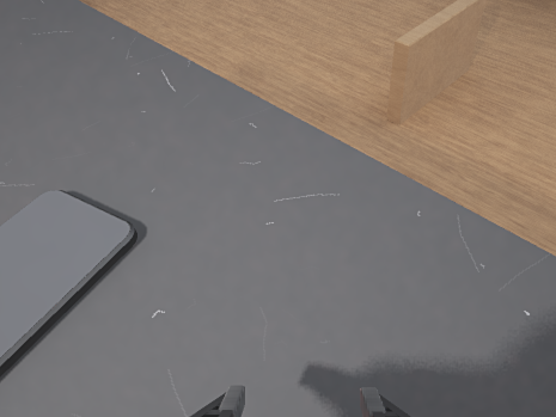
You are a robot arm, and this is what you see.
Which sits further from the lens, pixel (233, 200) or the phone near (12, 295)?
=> Pixel (233, 200), it's more distant.
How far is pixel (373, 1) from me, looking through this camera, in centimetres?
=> Somewhere near 231.5 cm.
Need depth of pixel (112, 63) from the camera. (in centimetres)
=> I'd estimate 39.2 cm.
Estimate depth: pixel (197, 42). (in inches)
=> I'd say 85.3 in.
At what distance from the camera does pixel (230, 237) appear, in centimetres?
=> Pixel (230, 237) sits about 24.7 cm away.
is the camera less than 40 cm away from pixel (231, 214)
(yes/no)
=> Yes
